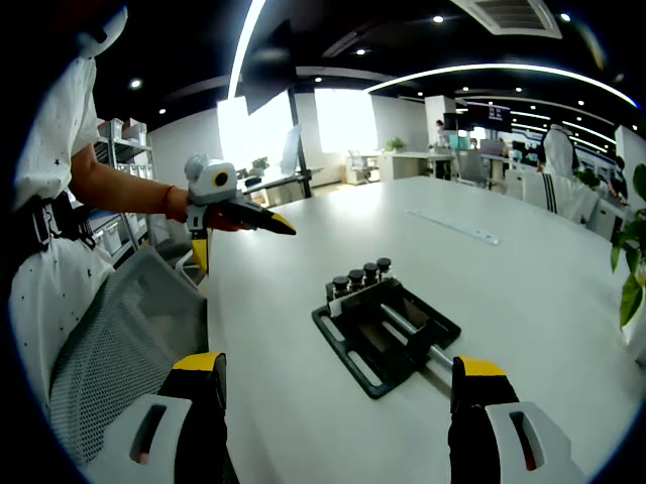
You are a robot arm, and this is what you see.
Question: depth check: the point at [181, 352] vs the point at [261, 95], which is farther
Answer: the point at [261, 95]

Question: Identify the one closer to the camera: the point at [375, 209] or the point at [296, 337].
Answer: the point at [296, 337]

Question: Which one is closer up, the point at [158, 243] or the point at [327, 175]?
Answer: the point at [158, 243]

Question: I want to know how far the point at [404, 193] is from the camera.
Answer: about 0.830 m

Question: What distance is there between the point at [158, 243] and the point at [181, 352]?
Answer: about 1.377 m

